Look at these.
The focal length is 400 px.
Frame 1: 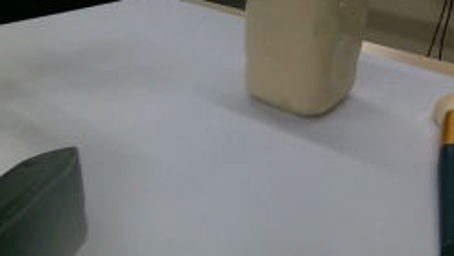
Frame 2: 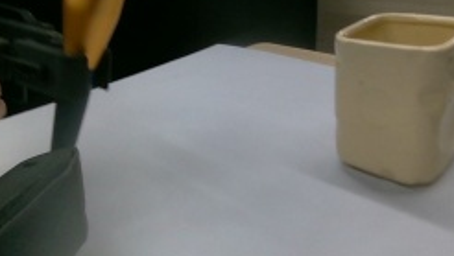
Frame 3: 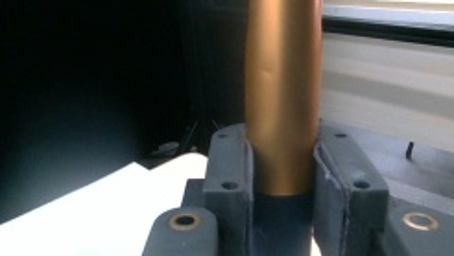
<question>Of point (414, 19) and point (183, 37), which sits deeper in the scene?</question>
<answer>point (183, 37)</answer>
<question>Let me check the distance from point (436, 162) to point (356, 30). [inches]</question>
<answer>38.5 inches</answer>
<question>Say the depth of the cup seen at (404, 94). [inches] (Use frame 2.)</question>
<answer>10.1 inches</answer>
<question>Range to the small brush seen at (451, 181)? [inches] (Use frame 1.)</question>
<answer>9.5 inches</answer>
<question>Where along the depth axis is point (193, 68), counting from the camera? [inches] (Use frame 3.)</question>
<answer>59.8 inches</answer>
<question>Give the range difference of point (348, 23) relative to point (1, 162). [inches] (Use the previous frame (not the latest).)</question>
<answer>50.6 inches</answer>
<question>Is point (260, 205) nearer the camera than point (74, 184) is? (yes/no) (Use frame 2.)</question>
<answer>no</answer>
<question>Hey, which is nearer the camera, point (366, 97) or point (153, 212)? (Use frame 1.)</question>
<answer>point (153, 212)</answer>
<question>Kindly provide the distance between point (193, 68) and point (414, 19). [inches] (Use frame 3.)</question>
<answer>31.8 inches</answer>
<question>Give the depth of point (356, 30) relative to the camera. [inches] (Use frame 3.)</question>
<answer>40.1 inches</answer>
